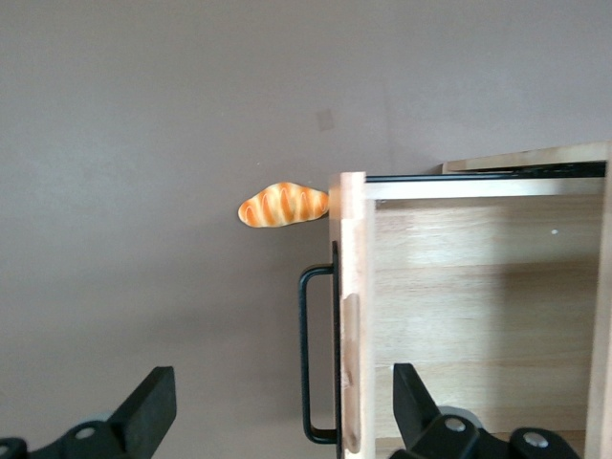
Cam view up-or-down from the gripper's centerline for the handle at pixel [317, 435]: down
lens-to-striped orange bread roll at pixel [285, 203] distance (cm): 53.5
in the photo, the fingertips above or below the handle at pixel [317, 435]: above
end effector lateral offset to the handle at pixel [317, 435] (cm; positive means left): -2.1
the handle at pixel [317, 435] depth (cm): 33.8
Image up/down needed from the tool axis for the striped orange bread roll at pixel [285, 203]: up
